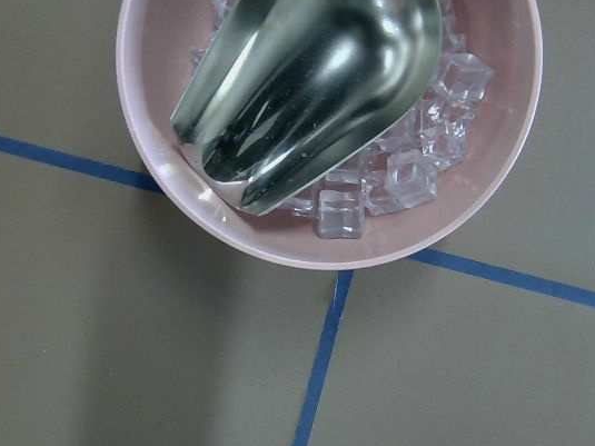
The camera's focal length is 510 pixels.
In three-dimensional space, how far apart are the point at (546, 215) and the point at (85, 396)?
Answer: 33.0cm
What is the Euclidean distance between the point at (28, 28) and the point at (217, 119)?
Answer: 16.6cm
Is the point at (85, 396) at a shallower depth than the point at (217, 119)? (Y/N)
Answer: N
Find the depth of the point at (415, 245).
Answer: 24.7cm
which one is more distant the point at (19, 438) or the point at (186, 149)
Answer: the point at (19, 438)
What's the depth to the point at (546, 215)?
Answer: 34.2cm
